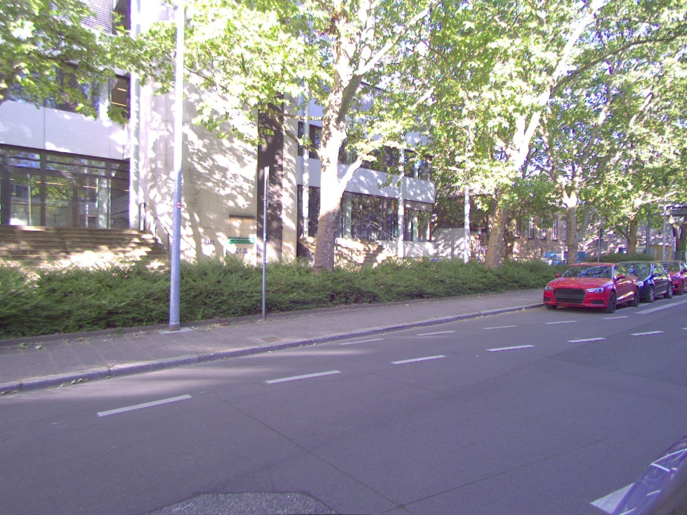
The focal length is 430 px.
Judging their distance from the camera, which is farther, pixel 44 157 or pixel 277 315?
pixel 44 157

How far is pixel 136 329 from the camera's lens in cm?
754

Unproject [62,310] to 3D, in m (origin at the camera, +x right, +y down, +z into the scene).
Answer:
(-4.77, 0.86, 7.00)

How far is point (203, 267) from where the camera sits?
9893mm

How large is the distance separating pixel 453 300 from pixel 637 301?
6.12 m

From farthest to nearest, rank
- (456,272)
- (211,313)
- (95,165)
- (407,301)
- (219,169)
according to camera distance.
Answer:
(95,165)
(219,169)
(456,272)
(407,301)
(211,313)

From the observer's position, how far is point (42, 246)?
1264 cm

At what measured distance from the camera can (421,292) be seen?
45.1 ft

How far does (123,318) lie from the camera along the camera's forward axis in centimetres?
750

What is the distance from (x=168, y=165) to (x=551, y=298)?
46.5 ft

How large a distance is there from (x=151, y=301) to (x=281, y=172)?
39.5ft

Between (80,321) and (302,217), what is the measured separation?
14.6 meters

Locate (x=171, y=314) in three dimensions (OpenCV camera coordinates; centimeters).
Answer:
(-320, 102, 781)

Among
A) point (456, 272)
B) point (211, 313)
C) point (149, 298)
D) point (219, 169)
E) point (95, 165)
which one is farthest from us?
point (95, 165)

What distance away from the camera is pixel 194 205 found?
16448 millimetres

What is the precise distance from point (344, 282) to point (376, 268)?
318cm

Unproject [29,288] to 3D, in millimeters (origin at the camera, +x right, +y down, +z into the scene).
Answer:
(-5340, 506, 6993)

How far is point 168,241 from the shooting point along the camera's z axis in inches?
556

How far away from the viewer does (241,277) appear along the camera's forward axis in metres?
10.1

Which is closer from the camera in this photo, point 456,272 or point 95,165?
point 456,272

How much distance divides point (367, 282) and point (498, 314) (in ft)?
11.7

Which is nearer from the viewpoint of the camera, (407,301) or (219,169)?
(407,301)

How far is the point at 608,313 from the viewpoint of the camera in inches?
469
